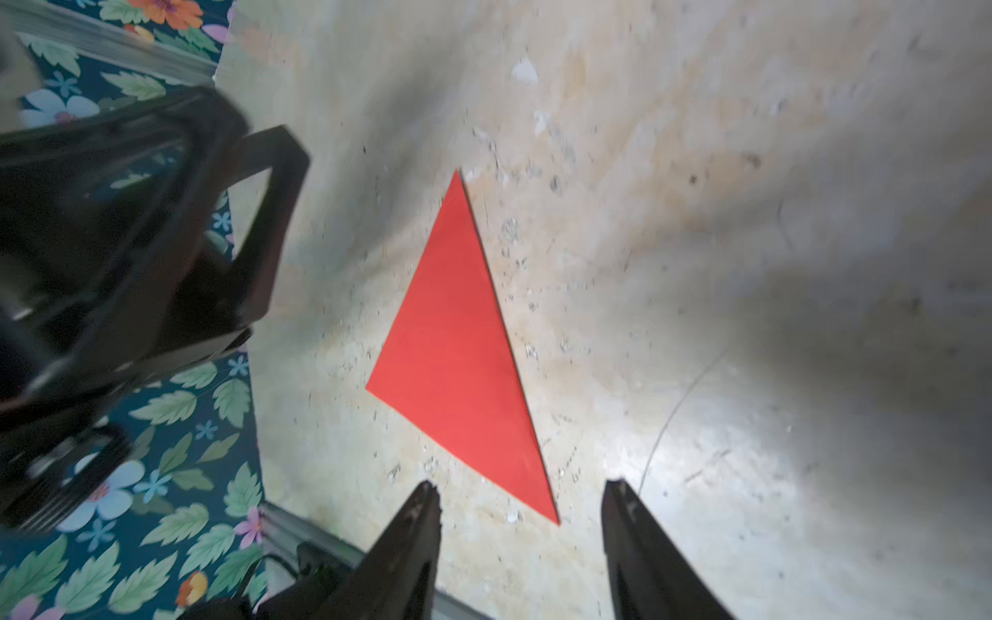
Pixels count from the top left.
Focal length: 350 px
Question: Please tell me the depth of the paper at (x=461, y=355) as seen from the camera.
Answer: 0.229 m

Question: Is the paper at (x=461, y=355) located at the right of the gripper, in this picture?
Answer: no

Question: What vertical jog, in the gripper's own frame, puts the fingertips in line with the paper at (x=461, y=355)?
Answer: 0.044 m down

